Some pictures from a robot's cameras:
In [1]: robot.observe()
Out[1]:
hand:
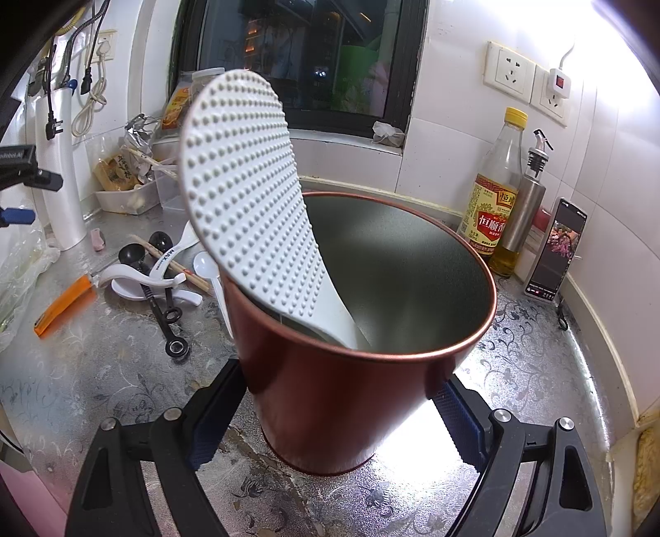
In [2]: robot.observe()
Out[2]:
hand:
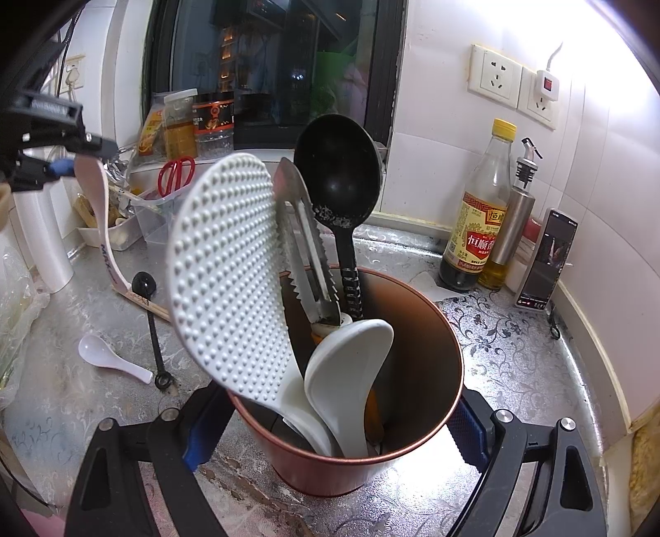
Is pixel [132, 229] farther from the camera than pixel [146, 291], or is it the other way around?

Pixel [132, 229]

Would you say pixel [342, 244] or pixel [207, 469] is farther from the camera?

Pixel [207, 469]

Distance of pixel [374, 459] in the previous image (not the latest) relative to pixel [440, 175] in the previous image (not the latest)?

15.7 in

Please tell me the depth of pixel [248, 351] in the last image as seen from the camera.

2.6 in

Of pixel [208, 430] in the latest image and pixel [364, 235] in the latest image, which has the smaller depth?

Pixel [208, 430] in the latest image

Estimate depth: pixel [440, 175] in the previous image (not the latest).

14.2 in

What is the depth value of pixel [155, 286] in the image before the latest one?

8.4 in

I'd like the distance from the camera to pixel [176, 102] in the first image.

15.1 in

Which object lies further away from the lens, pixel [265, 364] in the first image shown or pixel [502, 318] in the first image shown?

Pixel [502, 318] in the first image shown

